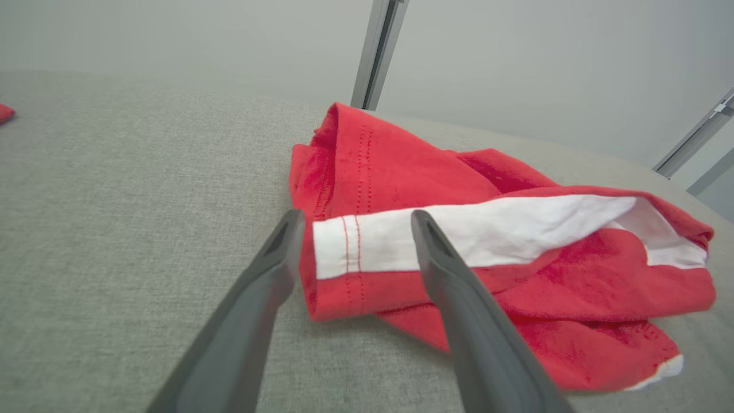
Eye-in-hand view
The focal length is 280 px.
What distance separates the spot at (282, 57) from the camera?
a. 28.2 cm
b. 7.3 cm
c. 14.3 cm
d. 55.7 cm
d. 55.7 cm
Check which of the spot at (343, 80) and the spot at (458, 291) is farther from the camera.
a. the spot at (458, 291)
b. the spot at (343, 80)
b. the spot at (343, 80)
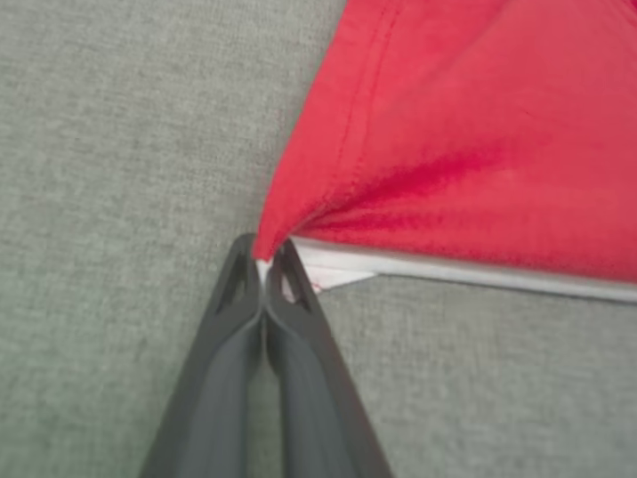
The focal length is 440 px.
What distance separates the spot at (410, 465) from the camera?
a. 5.0 cm
b. 17.2 cm
c. 9.3 cm
d. 32.0 cm
c. 9.3 cm
Check which of the spot at (358, 222) and the spot at (536, 184) is farther from the camera.
a. the spot at (536, 184)
b. the spot at (358, 222)
a. the spot at (536, 184)
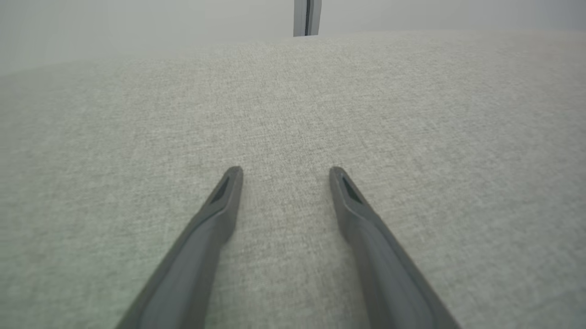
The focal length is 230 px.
What distance separates the spot at (157, 83) from the camera?
a. 8.3 cm
b. 4.1 cm
c. 2.0 cm
d. 17.0 cm
d. 17.0 cm
Check which of the spot at (312, 105) and the spot at (261, 249) is farther from the camera.
a. the spot at (261, 249)
b. the spot at (312, 105)
b. the spot at (312, 105)
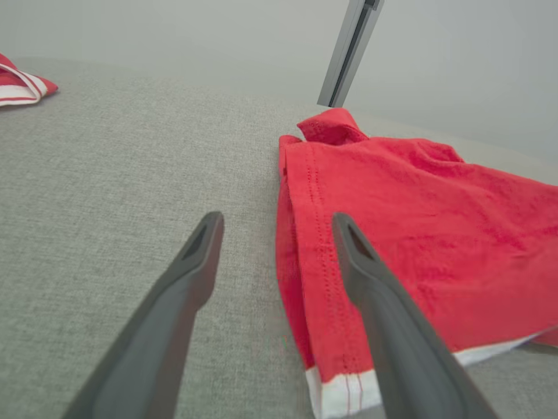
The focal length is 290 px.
What distance separates the spot at (10, 75) from the camera?
a. 85.8 cm
b. 45.0 cm
c. 23.6 cm
c. 23.6 cm
Check which of the spot at (49, 38) and the spot at (480, 340) is farther from the camera.
a. the spot at (49, 38)
b. the spot at (480, 340)
a. the spot at (49, 38)
